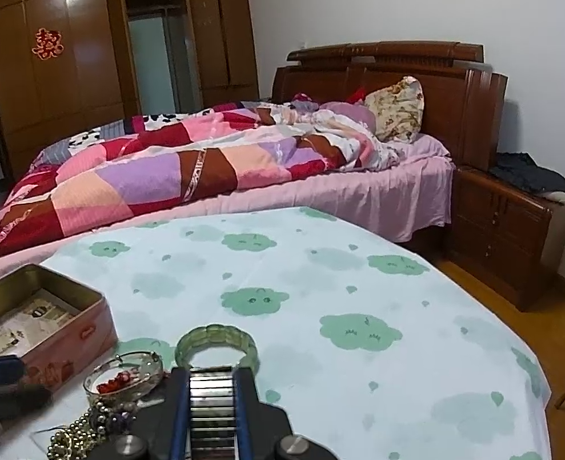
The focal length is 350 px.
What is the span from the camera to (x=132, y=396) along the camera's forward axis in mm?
200

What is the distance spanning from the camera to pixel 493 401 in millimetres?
199

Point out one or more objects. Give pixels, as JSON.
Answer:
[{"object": "metal watch band", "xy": [213, 441]}]

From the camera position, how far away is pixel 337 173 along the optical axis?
4.341 feet

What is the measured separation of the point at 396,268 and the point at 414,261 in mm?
31

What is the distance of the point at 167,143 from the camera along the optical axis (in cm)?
123.7

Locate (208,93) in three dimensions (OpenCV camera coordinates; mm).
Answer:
(-672, -1390, 3292)

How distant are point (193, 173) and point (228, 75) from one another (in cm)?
273.8

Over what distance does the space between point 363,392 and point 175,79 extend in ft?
13.298

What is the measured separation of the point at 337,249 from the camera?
413mm

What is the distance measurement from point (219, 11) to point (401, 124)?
2.534m

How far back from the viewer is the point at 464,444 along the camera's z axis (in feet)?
0.565

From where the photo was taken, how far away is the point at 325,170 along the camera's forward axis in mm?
1282

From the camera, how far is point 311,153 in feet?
4.281

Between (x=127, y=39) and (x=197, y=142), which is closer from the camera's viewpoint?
(x=197, y=142)

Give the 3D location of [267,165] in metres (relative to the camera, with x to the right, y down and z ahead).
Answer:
(-0.047, -0.218, 1.180)

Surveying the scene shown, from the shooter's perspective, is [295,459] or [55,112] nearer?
[295,459]

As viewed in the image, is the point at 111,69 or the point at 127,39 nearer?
the point at 127,39
